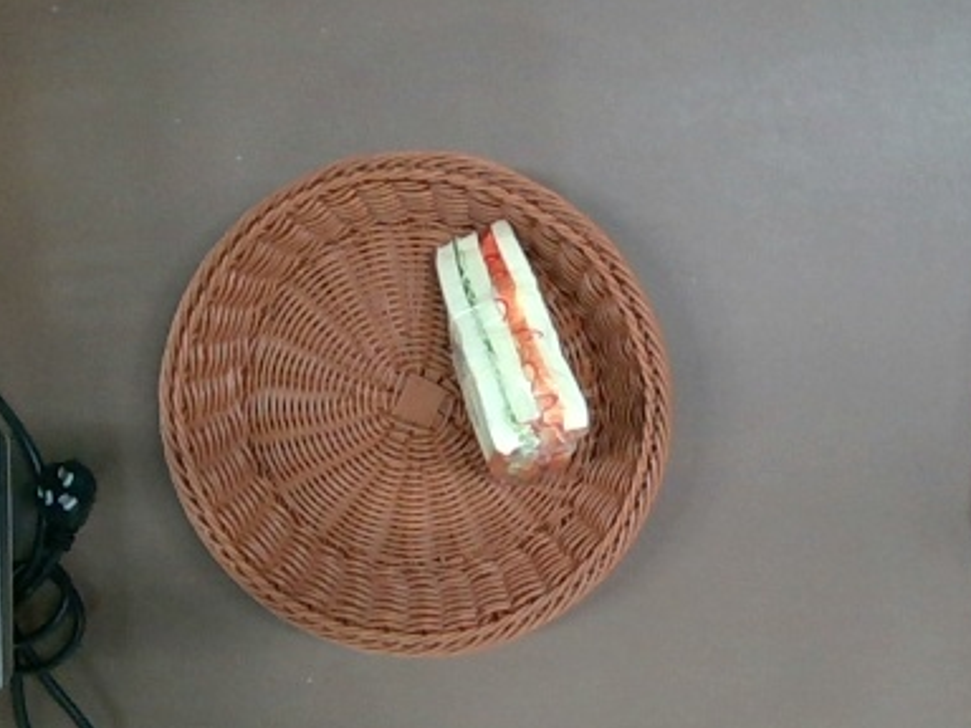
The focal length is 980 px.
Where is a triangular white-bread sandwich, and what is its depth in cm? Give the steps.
Location: (512, 347)
Edges: (459, 368), (556, 329)
Span in the image = √((556 − 459)² + (368 − 329)²) = 105 px
Real span ≈ 5.4 cm
Distance = focal length × real span / span in the image = 980 × 5.4 / 105 = 50.4 cm
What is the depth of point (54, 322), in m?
0.600
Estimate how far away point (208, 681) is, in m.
0.636
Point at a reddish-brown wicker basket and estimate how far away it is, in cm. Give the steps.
Location: (304, 509)
Edges: (160, 404), (671, 404)
Span in the image = 671 − 160 = 511 px
Real span ≈ 29.1 cm
Distance = focal length × real span / span in the image = 980 × 29.1 / 511 = 55.8 cm
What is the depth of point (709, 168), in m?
0.591
